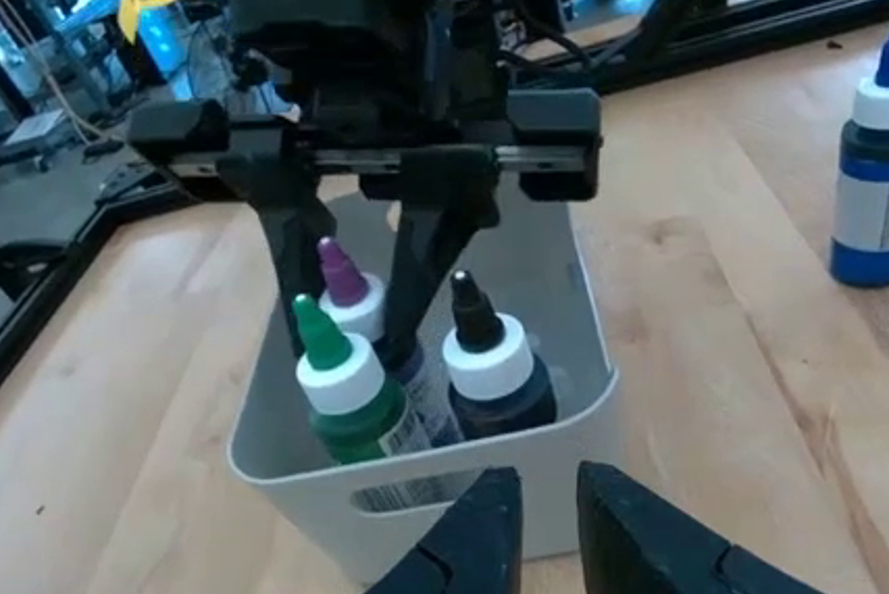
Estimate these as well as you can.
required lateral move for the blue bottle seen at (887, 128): Right
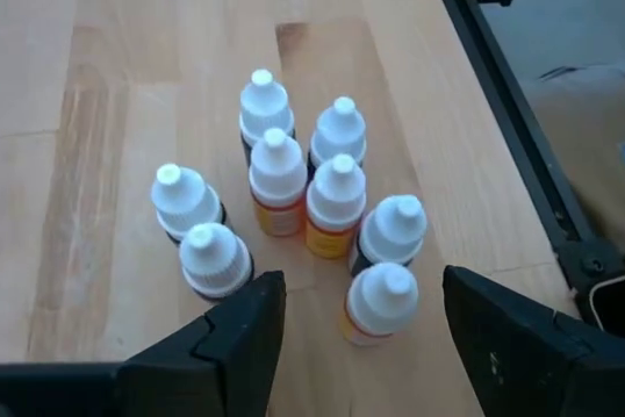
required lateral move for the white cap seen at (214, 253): Left
